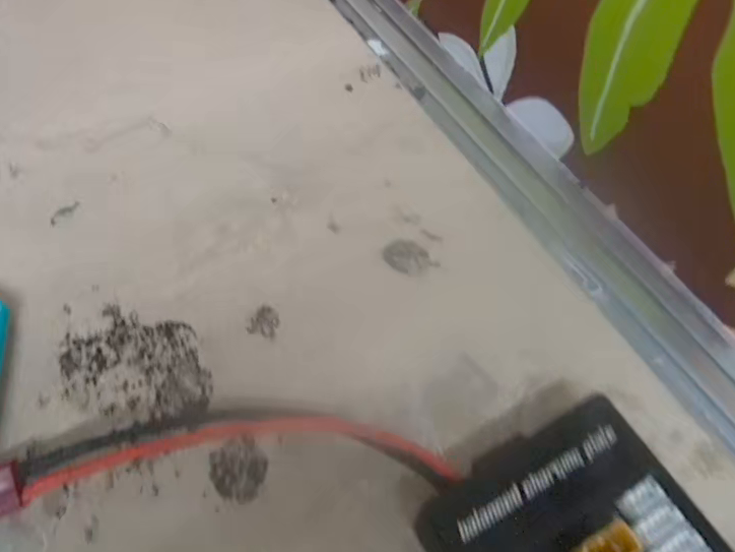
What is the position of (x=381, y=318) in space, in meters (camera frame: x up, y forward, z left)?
(-0.014, 0.246, -0.003)

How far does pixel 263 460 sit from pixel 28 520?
71 mm

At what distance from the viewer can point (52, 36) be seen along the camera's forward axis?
30.2 cm

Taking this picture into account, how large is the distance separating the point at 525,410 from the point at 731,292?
0.127 metres

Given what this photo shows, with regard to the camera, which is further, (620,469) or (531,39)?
(531,39)

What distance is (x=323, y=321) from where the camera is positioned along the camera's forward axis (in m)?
0.242

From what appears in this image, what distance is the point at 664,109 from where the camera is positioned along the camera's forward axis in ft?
0.984

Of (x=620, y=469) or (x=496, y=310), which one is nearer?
(x=620, y=469)

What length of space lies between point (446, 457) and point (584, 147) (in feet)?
0.599

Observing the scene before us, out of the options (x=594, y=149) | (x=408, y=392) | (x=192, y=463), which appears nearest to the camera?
(x=192, y=463)

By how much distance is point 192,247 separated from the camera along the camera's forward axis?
25.1 centimetres

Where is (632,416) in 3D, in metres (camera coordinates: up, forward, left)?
(-0.042, 0.239, -0.083)

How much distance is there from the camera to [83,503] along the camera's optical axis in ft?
0.647

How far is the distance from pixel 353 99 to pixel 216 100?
0.060 m

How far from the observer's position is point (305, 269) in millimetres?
252

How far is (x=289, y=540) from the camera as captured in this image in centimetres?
20.2

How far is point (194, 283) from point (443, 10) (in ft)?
0.765

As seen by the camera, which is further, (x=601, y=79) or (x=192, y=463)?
(x=601, y=79)

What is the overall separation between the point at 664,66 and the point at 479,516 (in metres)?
0.188

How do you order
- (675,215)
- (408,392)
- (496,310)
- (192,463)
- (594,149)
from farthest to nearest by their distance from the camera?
1. (594,149)
2. (675,215)
3. (496,310)
4. (408,392)
5. (192,463)

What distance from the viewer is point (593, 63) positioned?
0.320 metres

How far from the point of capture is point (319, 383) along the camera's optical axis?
0.229 metres

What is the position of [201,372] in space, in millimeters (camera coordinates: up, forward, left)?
(-30, 225, 57)
